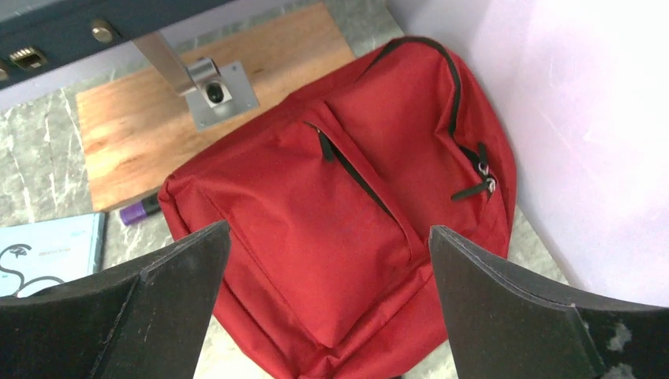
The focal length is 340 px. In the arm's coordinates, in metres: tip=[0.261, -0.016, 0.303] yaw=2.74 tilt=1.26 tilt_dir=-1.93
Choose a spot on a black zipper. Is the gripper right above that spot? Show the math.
Black zipper: at (330, 151)
Where the gripper would land: (358, 286)
Error right in the picture ≈ -0.027 m
Error up in the picture ≈ 0.143 m
Picture right, in the arm's axes = (cos(yaw), sin(yaw)) = (cos(2.74), sin(2.74)) = (-0.920, 0.391)
Picture up, in the arm's axes = (-sin(yaw), cos(yaw)) = (-0.391, -0.920)
Move = error right * picture right + error up * picture up = -0.027 * (-0.920, 0.391) + 0.143 * (-0.391, -0.920) = (-0.031, -0.142) m
New position = tip + move = (0.261, -0.016) + (-0.031, -0.142) = (0.230, -0.158) m
Distance to move = sqrt((-0.031)^2 + (-0.142)^2) = 0.145 m
Lined up (within 0.02 m)? 0.145 >= 0.02, so no
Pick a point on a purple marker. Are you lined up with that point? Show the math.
Purple marker: at (133, 213)
Where the gripper would land: (358, 286)
Error right in the picture ≈ -0.311 m
Error up in the picture ≈ 0.103 m
Picture right, in the arm's axes = (cos(yaw), sin(yaw)) = (cos(2.74), sin(2.74)) = (-0.920, 0.391)
Picture up, in the arm's axes = (-sin(yaw), cos(yaw)) = (-0.391, -0.920)
Move = error right * picture right + error up * picture up = -0.311 * (-0.920, 0.391) + 0.103 * (-0.391, -0.920) = (0.246, -0.216) m
New position = tip + move = (0.261, -0.016) + (0.246, -0.216) = (0.507, -0.232) m
Distance to move = sqrt(0.246^2 + (-0.216)^2) = 0.327 m
Lined up (within 0.02 m)? 0.327 >= 0.02, so no
